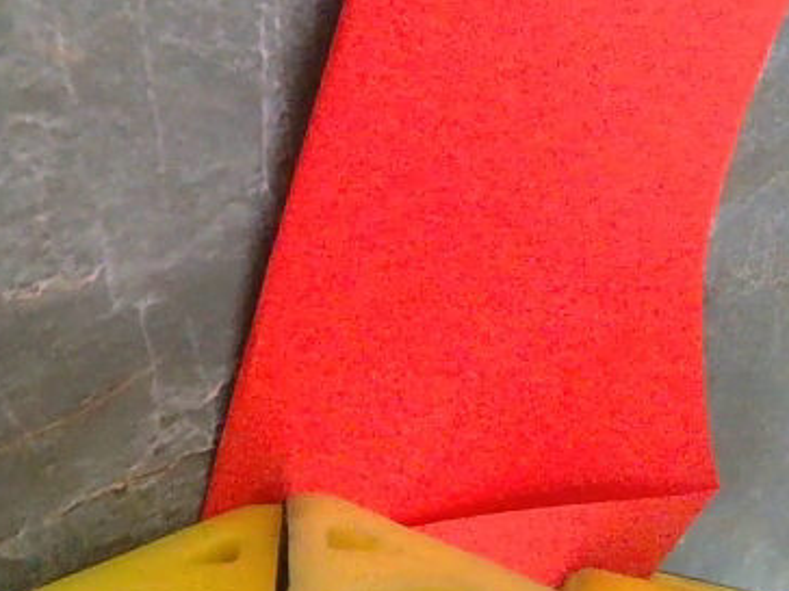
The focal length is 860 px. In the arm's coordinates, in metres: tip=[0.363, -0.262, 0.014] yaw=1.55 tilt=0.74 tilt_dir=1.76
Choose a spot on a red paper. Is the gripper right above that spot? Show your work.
Red paper: at (525, 137)
Where the gripper would land: (282, 537)
Error right in the picture ~ 0.037 m
Error up in the picture ~ 0.040 m
Picture right, in the arm's axes = (cos(yaw), sin(yaw)) = (cos(1.55), sin(1.55)) = (0.021, 1.000)
Picture up, in the arm's axes = (-sin(yaw), cos(yaw)) = (-1.000, 0.021)
Move = error right * picture right + error up * picture up = 0.037 * (0.021, 1.000) + 0.040 * (-1.000, 0.021) = (-0.039, 0.038) m
Goal = tip + move = (0.363, -0.262) + (-0.039, 0.038) = (0.324, -0.224) m
Distance to move = sqrt((-0.039)**2 + 0.038**2) = 0.054 m
Lined up (within 0.02 m)? 0.054 >= 0.02, so no
